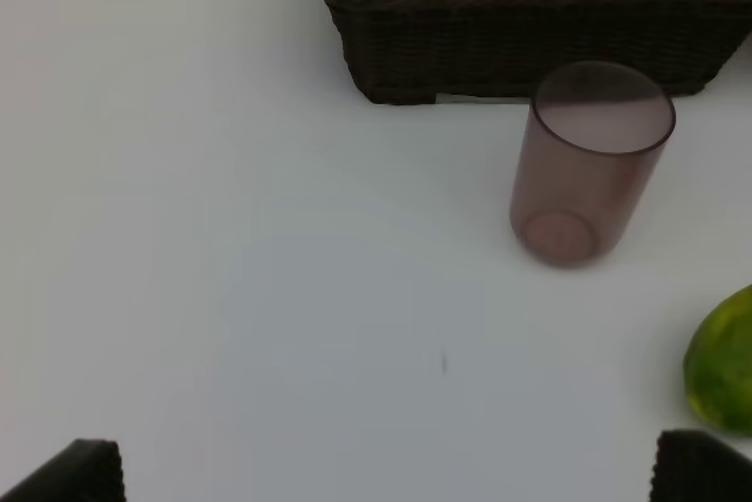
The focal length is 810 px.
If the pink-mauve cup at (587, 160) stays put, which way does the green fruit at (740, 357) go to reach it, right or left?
left
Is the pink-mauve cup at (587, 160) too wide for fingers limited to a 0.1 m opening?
no
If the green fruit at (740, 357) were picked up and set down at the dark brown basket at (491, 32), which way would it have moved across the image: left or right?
left
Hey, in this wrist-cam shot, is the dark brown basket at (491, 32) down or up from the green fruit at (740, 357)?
up
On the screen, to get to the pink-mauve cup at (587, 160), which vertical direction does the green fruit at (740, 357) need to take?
up
